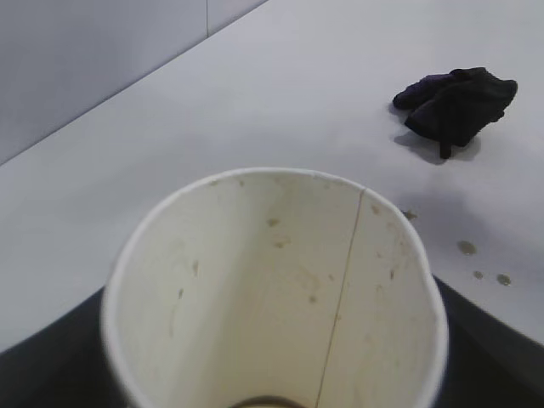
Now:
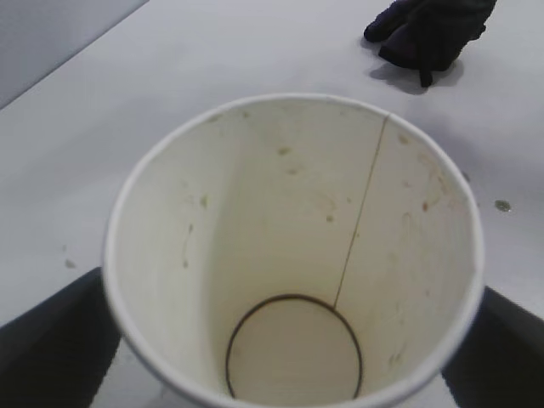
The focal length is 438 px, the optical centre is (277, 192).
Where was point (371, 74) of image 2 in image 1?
[395, 139]
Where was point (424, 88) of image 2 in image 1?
[443, 160]
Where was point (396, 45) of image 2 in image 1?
[421, 118]
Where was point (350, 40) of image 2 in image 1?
[380, 105]
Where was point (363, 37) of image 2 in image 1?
[392, 104]
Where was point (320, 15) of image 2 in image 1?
[355, 78]
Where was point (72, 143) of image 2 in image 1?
[119, 168]
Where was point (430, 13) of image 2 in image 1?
[455, 94]
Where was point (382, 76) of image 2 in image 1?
[405, 142]
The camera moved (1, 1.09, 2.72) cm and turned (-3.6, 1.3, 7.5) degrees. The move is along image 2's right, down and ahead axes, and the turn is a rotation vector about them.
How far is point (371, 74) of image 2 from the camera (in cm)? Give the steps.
Match in image 1: (395, 139)
Lens distortion: small
With the camera's turn undone = (395, 139) rotated by (3.6, -1.3, -7.5) degrees = (376, 97)
Parallax in y = 97 − 74 = 23 px
Pixels from centre = 97 − 192 = -95 px
Depth = (focal length × move down − pixels from centre × move ahead) ÷ parallax = (438 × 1.09 − (-95) × 2.72) ÷ 23 = (477.42 − (-258.4)) ÷ 23 = 735.82 ÷ 23 = 32.0 cm
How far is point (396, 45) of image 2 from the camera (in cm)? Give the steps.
Match in image 1: (421, 118)
Lens distortion: small
With the camera's turn undone = (421, 118) rotated by (3.6, -1.3, -7.5) degrees = (399, 72)
Parallax in y = 72 − 45 = 27 px
Pixels from centre = 72 − 192 = -120 px
Depth = (focal length × move down − pixels from centre × move ahead) ÷ parallax = (438 × 1.09 − (-120) × 2.72) ÷ 27 = (477.42 − (-326.4)) ÷ 27 = 803.82 ÷ 27 = 29.8 cm
